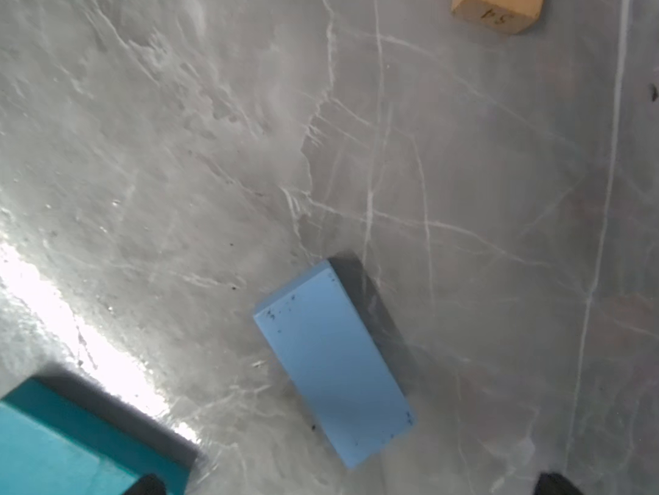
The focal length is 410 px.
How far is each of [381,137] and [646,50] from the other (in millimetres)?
107

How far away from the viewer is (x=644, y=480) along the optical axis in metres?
0.181

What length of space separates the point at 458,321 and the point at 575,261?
0.172ft

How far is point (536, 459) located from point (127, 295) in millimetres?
172

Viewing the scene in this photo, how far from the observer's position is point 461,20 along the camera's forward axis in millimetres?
144

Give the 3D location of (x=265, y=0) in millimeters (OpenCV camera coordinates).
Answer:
(-20, -72, 132)

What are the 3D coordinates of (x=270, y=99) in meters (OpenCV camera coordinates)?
(-0.019, -0.044, 0.135)

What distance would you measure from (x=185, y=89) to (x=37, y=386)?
10.0cm

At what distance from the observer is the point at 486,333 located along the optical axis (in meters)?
0.159

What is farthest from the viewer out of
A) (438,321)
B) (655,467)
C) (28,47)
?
(655,467)

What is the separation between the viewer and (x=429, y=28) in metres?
0.142

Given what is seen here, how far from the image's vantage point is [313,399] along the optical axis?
133 millimetres

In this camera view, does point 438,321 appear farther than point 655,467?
No

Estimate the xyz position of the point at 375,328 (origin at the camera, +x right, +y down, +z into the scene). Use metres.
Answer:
(0.017, 0.028, 0.150)

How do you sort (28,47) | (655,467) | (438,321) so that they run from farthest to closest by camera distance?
(655,467) → (438,321) → (28,47)

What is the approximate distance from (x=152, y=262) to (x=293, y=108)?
6.6 cm

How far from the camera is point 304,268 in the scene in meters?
0.143

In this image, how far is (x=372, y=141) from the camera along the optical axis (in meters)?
0.142

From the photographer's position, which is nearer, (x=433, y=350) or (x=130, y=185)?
(x=130, y=185)

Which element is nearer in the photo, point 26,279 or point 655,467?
point 26,279

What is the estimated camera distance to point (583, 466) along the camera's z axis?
174mm

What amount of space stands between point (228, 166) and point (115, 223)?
4.0 centimetres

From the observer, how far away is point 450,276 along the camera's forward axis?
0.153m
